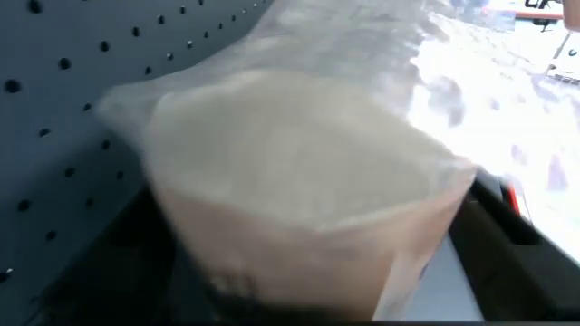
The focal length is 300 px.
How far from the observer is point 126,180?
7.71 inches

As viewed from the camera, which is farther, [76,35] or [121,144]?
[121,144]

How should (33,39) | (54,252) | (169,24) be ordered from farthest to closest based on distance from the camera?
(169,24) > (54,252) > (33,39)

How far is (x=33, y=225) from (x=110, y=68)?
91 mm

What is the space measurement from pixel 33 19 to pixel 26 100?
0.035 meters

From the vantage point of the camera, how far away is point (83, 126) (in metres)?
0.159

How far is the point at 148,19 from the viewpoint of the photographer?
186mm

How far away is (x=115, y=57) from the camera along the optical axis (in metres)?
0.169

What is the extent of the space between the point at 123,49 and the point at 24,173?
8.5cm

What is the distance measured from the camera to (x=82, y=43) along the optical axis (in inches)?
5.89

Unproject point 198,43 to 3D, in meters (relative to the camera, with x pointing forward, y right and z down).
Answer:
(0.239, -0.072, -0.101)

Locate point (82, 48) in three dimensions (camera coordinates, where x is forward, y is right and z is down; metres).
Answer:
(0.150, -0.105, -0.061)

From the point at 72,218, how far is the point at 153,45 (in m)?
0.118

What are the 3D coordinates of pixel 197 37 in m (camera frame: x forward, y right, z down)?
(0.237, -0.073, -0.104)

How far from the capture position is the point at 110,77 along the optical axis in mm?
168

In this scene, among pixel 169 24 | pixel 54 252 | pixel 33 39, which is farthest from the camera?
pixel 169 24

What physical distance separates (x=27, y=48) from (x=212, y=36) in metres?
0.150

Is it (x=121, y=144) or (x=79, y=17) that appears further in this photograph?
(x=121, y=144)

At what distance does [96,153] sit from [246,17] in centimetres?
21.1

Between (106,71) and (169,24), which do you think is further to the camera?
(169,24)

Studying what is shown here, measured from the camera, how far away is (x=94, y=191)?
17.4 centimetres

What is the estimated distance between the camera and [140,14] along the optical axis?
0.588ft

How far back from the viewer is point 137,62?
0.184 meters
